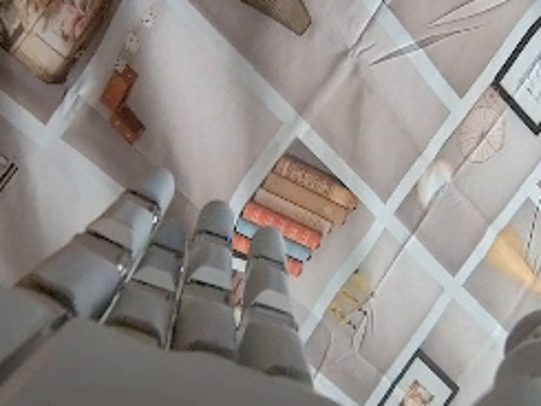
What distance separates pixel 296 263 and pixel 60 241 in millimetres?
260

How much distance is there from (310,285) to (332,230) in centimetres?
6.7

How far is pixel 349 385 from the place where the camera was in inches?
24.25

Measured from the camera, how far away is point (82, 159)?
51.2 cm

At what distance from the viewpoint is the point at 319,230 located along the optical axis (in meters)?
0.58

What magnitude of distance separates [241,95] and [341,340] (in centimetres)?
29.9

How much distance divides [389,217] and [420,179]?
5.7cm

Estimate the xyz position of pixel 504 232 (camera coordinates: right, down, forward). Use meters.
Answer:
(0.307, 0.037, 0.637)

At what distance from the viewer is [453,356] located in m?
0.65

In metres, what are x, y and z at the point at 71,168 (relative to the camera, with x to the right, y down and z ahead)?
(-0.204, -0.031, 0.510)

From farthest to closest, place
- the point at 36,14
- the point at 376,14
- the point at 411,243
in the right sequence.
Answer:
the point at 411,243, the point at 376,14, the point at 36,14

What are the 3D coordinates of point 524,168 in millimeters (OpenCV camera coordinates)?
(327, -39, 630)

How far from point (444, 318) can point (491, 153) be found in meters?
0.20

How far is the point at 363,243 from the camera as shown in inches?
23.30

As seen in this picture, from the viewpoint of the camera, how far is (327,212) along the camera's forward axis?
0.58 metres

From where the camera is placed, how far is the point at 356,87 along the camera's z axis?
56.3 cm

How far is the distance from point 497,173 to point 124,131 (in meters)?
0.45

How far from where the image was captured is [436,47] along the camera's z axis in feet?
1.90

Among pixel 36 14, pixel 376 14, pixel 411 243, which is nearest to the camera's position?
pixel 36 14

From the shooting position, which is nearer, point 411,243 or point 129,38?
point 129,38

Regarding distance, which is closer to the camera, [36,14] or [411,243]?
[36,14]

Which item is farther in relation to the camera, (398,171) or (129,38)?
(398,171)

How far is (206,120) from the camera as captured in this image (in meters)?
0.53
